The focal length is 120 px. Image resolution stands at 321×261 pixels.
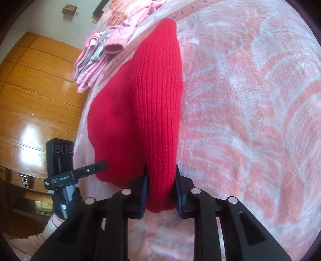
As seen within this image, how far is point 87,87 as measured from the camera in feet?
2.30

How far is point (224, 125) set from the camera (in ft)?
0.38

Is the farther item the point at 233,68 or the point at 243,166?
the point at 233,68

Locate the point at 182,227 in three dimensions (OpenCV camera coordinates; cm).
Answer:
(2.6, 10.8, 11.7)

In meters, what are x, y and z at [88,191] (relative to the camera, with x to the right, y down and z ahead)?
(-0.252, 0.194, 0.348)

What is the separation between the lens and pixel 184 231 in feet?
0.37

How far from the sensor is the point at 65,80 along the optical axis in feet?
4.57

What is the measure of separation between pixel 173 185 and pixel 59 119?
1979mm

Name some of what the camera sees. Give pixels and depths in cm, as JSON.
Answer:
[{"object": "blanket", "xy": [251, 120], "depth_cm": 9.7}]

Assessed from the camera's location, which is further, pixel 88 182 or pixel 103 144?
pixel 88 182

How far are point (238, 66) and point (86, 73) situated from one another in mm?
796

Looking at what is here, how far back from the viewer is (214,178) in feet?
0.36

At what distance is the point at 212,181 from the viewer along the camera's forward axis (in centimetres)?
11.2

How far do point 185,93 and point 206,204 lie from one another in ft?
0.46

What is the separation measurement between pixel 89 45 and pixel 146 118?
0.70 m

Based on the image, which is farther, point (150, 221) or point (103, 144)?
point (103, 144)

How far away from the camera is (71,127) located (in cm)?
150.5

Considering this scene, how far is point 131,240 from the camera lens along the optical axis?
158 millimetres
